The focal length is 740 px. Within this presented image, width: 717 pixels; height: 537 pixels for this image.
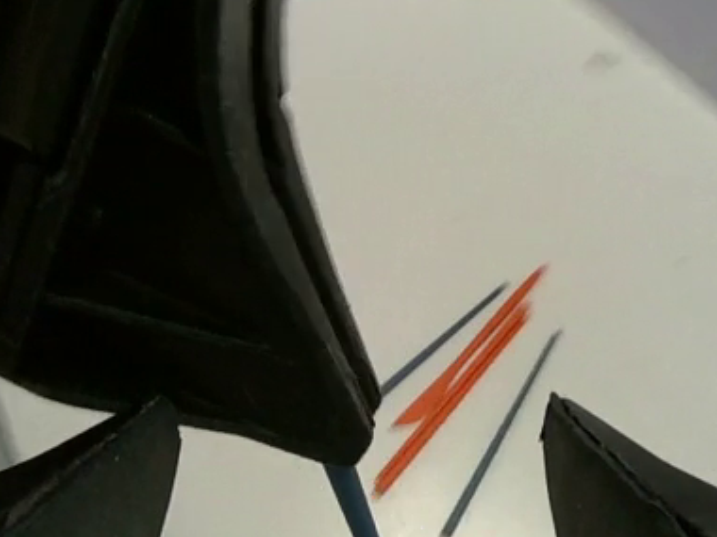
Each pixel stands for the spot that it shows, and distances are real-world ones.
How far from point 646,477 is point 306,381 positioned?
0.083m

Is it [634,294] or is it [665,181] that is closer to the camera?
[634,294]

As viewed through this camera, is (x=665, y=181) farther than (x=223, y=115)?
Yes

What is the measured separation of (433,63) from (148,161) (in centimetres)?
68.0

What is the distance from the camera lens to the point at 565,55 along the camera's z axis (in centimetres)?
78.7

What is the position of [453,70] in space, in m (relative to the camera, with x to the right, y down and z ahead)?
(0.098, -0.201, 0.771)

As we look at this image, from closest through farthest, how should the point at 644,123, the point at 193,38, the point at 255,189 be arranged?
the point at 193,38 → the point at 255,189 → the point at 644,123

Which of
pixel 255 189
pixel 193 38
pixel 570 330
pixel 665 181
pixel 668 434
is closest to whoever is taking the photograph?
pixel 193 38

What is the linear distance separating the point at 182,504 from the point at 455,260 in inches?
11.33

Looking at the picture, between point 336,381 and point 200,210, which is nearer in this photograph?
point 200,210

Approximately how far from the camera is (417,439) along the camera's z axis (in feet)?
1.694

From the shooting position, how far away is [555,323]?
0.577 m

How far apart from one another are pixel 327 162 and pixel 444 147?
0.110 m

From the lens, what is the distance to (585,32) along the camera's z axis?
2.660ft

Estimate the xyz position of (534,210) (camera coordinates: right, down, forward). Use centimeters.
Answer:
(15.6, -5.1, 65.1)

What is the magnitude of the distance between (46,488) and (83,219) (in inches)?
2.42

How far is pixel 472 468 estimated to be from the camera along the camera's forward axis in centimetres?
50.3

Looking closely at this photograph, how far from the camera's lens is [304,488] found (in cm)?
49.6

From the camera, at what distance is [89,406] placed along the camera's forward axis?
0.525ft

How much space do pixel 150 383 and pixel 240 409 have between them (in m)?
0.021

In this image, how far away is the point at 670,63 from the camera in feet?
2.553

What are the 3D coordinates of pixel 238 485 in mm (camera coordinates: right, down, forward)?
(-82, 148, 498)

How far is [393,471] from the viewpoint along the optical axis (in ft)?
1.645
